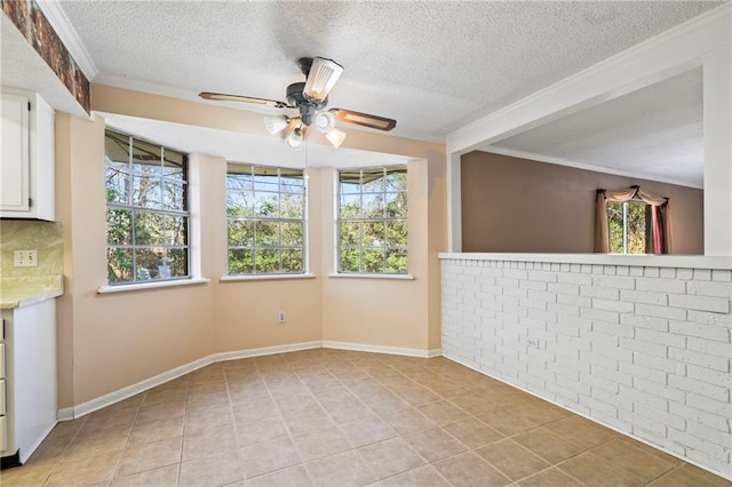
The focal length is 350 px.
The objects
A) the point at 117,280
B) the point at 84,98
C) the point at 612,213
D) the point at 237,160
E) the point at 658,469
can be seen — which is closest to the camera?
the point at 658,469

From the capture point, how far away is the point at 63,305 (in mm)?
2484

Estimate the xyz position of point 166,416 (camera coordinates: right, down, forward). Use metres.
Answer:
(-1.44, 1.25, 2.52)

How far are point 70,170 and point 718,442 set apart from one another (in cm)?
437

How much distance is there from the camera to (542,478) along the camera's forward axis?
1850 mm

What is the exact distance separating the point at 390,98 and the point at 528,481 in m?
2.76

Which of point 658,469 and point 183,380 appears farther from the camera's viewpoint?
point 183,380

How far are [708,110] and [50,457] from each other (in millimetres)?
4226

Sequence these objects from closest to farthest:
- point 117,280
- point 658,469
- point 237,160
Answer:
1. point 658,469
2. point 117,280
3. point 237,160

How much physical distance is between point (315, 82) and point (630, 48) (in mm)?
1980

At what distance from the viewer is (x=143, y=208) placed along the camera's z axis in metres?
3.21

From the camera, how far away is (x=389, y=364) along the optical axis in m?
3.63

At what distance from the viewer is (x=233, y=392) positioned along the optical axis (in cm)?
294

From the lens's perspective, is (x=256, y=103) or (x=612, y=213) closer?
(x=256, y=103)

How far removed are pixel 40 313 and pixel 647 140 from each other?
590 centimetres

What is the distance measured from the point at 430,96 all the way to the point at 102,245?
2.85m

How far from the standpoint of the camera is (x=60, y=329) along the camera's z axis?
2473mm

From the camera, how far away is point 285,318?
4.07 metres

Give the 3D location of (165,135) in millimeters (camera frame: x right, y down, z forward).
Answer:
(-1774, -955, 3092)

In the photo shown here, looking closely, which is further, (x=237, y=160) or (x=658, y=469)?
(x=237, y=160)

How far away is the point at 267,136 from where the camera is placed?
318 cm

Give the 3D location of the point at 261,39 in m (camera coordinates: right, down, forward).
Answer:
(-0.62, -1.21, 2.08)

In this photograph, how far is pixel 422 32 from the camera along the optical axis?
2.02 m
